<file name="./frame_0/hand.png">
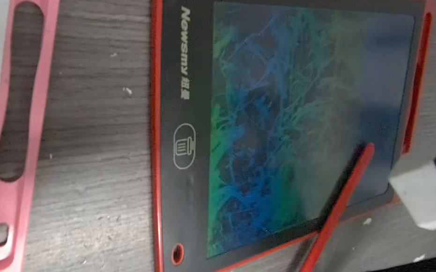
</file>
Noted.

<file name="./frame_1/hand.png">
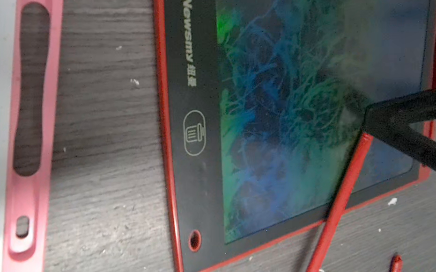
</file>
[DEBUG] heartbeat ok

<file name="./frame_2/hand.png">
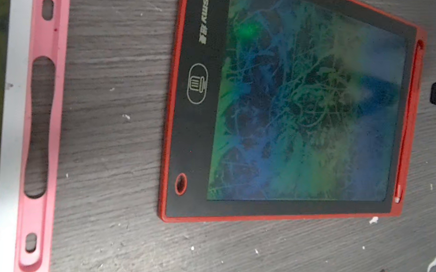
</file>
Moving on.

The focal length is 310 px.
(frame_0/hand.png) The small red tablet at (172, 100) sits 137 mm from the camera.
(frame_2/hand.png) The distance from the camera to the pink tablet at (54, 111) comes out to 128 mm.
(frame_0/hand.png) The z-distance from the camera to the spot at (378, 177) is 265 mm.
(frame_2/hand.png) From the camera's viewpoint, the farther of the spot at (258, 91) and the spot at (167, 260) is the spot at (258, 91).
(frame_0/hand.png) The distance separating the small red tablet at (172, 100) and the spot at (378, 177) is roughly 189 mm.
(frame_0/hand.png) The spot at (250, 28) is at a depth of 159 mm.
